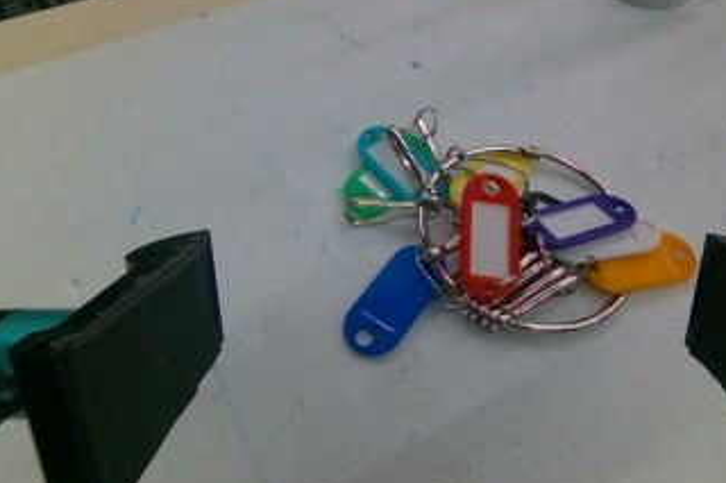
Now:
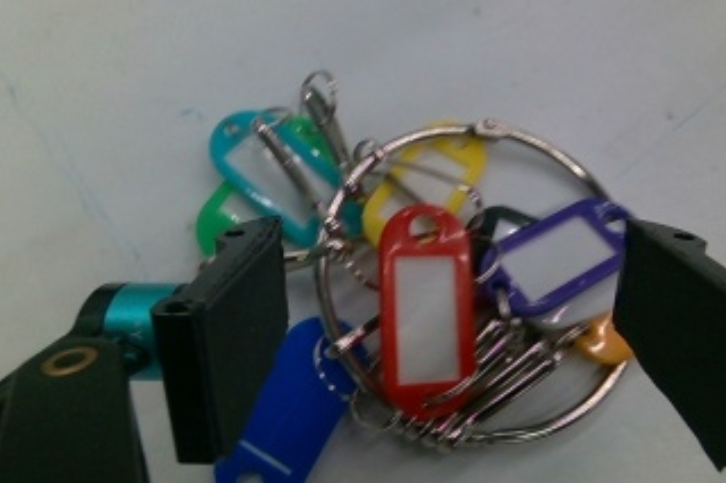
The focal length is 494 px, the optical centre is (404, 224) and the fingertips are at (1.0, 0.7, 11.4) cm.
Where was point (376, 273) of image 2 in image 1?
[459, 215]
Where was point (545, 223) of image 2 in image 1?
[569, 204]
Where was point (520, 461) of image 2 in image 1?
[548, 351]
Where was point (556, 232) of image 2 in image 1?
[576, 209]
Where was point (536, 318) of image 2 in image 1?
[560, 252]
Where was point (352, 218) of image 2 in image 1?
[443, 191]
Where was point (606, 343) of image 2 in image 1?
[610, 281]
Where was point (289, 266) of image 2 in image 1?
[402, 213]
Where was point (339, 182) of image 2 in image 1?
[436, 169]
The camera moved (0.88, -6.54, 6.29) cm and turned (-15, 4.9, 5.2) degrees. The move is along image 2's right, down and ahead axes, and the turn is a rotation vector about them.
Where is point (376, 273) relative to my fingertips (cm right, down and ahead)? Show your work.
In image 1: (459, 215)
Lens distortion: small
Corrected for the turn = (459, 215) rotated by (15, -4.9, -5.2) degrees = (411, 79)
Parallax in y = 79 − 273 = -194 px
Pixels from centre = 79 − 224 = -145 px
Depth = (focal length × move down − pixels from centre × move ahead) / parallax = (494 × (-6.54) − (-145) × 6.29) / (-194) = (-3230.76 − (-912.05)) / (-194) = -2318.71 / (-194) = 12.0 cm
Right of the camera = (x − centre x) × depth / focal length = (376 − 404) × 12.0 / 494 = -0.7 cm
Down from the camera = (y − centre y) × depth / focal length = (273 − 224) × 12.0 / 494 = 1.2 cm
From the fingertips = (right, down, depth) − fingertips = (-0.7, 1.2, 12.0) − (1.0, 0.7, 11.4) = (-1.7, 0.5, 0.6) cm
Would the fingertips close on that exact spot? yes
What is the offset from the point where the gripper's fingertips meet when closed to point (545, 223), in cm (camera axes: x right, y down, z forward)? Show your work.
In image 1: (569, 204)
Lens distortion: small
Corrected for the turn = (569, 204) rotated by (15, -4.9, -5.2) degrees = (521, 59)
Parallax in y = 59 − 223 = -164 px
Pixels from centre = 59 − 224 = -165 px
Depth = (focal length × move down − pixels from centre × move ahead) / parallax = (494 × (-6.54) − (-165) × 6.29) / (-164) = (-3230.76 − (-1037.85)) / (-164) = -2192.91 / (-164) = 13.4 cm
Right of the camera = (x − centre x) × depth / focal length = (545 − 404) × 13.4 / 494 = 3.8 cm
Down from the camera = (y − centre y) × depth / focal length = (223 − 224) × 13.4 / 494 = 0.0 cm
From the fingertips = (right, down, depth) − fingertips = (3.8, 0.0, 13.4) − (1.0, 0.7, 11.4) = (2.8, -0.7, 2.0) cm
Would the fingertips close on that exact spot? no
